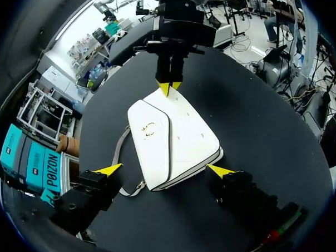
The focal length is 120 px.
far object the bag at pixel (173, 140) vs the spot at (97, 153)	spot at (97, 153)
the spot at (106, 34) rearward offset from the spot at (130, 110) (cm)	260.5
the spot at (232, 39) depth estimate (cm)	127.0
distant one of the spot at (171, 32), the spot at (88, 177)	spot at (171, 32)
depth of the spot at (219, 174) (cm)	8.5
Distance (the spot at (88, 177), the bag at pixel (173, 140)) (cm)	13.5
